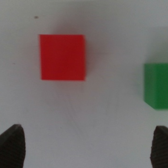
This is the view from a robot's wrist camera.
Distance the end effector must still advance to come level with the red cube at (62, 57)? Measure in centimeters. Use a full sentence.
Counting only the direction the gripper points, the red cube at (62, 57) is ahead of the jaw tips by 12.1 cm.

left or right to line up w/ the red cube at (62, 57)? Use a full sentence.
Relative to my fingers, the red cube at (62, 57) is on my left.

